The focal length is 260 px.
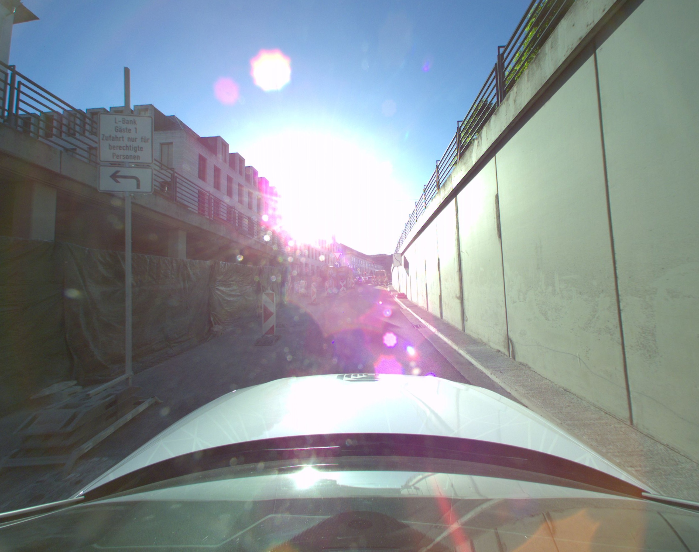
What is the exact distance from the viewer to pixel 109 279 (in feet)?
13.3

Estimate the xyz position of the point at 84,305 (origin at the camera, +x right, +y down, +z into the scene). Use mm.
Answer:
(-3770, 425, 3649)

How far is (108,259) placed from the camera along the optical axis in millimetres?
3995

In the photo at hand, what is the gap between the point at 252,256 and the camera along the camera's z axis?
17169mm

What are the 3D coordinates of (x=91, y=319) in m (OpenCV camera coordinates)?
(-3.84, 0.66, 3.83)

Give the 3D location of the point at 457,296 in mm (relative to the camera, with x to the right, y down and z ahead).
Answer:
(2713, 568, 6894)

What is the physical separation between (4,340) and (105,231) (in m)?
8.60

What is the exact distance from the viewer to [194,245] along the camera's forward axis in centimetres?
1278

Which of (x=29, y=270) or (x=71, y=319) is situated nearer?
(x=29, y=270)

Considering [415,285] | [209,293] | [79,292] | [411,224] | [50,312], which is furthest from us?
[411,224]

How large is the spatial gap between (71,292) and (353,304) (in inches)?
446

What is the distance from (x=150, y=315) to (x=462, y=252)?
680 cm

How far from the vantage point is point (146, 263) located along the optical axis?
15.3 ft

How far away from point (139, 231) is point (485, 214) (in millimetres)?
11499

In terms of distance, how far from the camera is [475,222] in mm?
5598

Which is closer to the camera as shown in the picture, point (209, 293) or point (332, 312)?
point (209, 293)

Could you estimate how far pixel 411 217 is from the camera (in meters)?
13.8

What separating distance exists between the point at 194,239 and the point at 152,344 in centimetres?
792

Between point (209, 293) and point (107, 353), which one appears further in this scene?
point (209, 293)

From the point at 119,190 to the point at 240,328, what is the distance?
5.21 meters

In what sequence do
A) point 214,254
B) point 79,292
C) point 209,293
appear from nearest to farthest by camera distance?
point 79,292, point 209,293, point 214,254

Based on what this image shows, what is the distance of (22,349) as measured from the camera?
3.08 m

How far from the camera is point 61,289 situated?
3.44m
